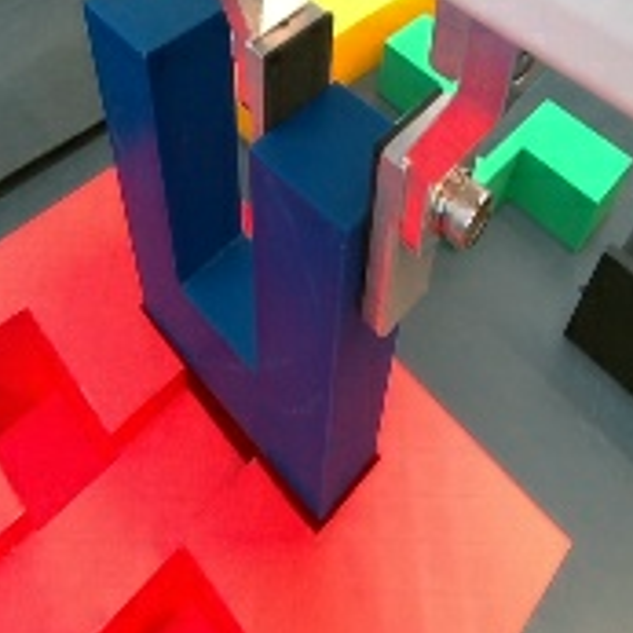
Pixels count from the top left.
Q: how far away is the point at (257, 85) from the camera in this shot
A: 136 millimetres
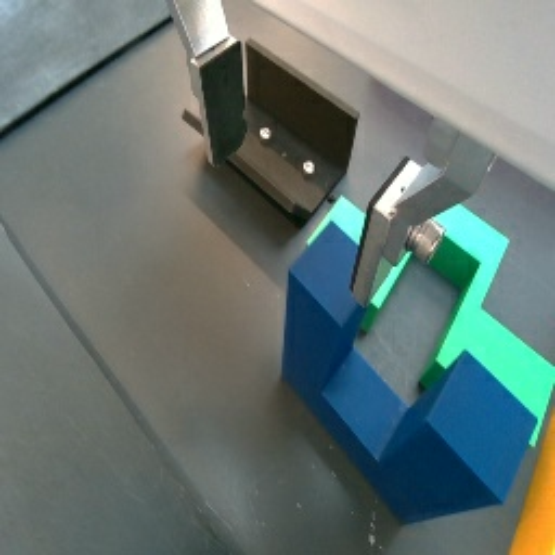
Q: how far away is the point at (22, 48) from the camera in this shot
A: 326 millimetres
